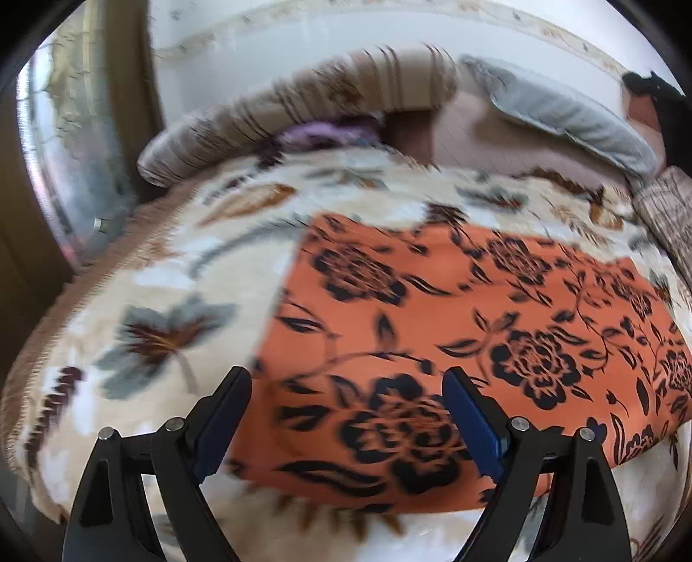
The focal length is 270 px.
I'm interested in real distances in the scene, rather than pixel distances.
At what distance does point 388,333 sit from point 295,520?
0.428ft

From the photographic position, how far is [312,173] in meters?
0.460

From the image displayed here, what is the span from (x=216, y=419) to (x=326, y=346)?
0.091 meters

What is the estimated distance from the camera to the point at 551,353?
149 mm

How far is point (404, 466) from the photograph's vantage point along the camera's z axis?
4.20 inches

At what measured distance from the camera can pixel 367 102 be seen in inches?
15.68

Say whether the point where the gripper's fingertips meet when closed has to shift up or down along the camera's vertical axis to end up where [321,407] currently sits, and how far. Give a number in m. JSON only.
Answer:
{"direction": "down", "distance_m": 0.023}

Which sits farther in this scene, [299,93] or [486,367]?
[299,93]

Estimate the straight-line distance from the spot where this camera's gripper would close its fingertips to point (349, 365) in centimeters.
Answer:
2.3

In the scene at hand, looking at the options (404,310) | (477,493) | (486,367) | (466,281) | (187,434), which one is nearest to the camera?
(187,434)

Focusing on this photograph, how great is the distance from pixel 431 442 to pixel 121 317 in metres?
0.317

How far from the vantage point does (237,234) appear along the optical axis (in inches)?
12.81

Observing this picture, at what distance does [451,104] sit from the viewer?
44.5 cm

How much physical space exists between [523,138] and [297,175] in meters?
0.516

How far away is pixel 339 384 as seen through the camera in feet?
0.472

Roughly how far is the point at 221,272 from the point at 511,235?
1.100 ft

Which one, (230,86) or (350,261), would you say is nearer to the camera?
(350,261)

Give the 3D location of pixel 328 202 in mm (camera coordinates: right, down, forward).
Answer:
(-25, -140, 372)

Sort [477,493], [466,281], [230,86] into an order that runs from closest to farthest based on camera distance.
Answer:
1. [477,493]
2. [466,281]
3. [230,86]

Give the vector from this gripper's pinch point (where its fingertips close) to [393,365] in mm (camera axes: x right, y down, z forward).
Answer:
(29, 6, 24)

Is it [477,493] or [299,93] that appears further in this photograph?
[299,93]

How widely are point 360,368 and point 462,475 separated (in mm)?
85

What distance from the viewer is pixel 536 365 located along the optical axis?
0.145 meters

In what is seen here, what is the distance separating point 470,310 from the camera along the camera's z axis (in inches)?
7.41

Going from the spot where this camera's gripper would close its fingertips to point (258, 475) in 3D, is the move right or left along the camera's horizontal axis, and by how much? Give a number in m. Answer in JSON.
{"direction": "left", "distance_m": 0.040}

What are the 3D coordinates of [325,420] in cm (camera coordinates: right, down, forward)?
(-1.0, 6.2, 12.4)

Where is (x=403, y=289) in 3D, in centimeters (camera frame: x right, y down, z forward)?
(4.5, -0.6, 20.1)
